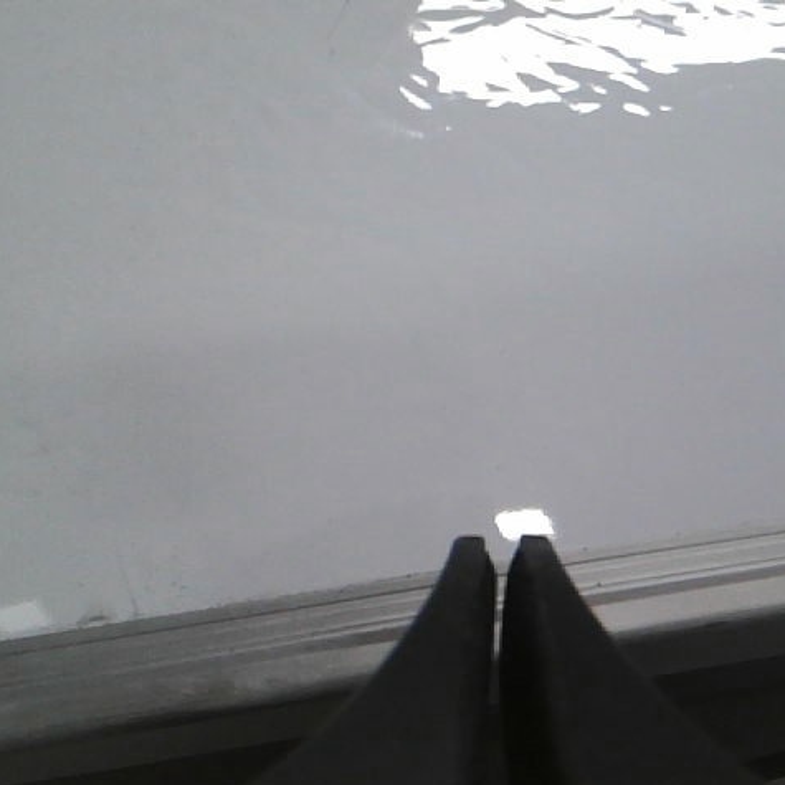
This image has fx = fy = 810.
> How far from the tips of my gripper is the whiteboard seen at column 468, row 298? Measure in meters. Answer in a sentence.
Measured from the fingertips, the whiteboard seen at column 468, row 298 is 0.076 meters away.
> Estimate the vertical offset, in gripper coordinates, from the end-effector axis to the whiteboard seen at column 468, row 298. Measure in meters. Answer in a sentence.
The TCP, moving up or down in the gripper's frame to center on the whiteboard seen at column 468, row 298, needs to go 0.024 meters up.
